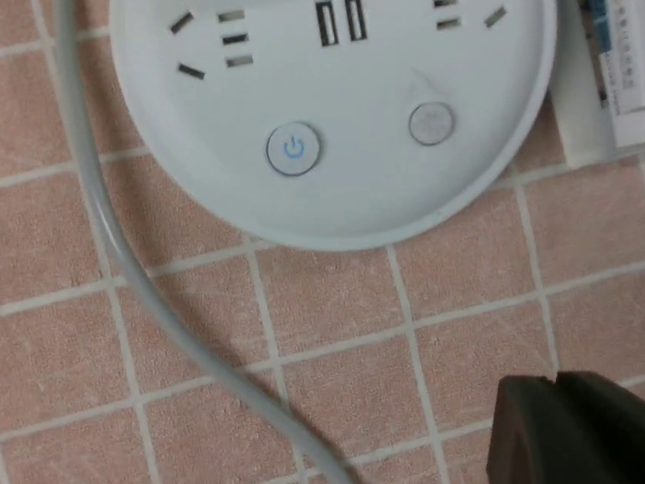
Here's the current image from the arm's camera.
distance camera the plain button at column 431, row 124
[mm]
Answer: Roughly 227 mm from the viewpoint.
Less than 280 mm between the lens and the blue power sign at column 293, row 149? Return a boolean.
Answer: True
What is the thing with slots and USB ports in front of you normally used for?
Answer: Powering and charging electrical devices.
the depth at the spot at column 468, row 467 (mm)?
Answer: Its depth is about 256 mm.
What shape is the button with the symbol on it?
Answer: The button with the symbol on it is round.
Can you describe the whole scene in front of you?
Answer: I see a pale, rounded power strip with slots, USB ports and two buttons on a surface of pinkish-brown tiles with light grout lines. A thick grey cable curves down the left side, and part of a white object with printed writing is at the upper right. Something dark pokes in at the lower right corner.
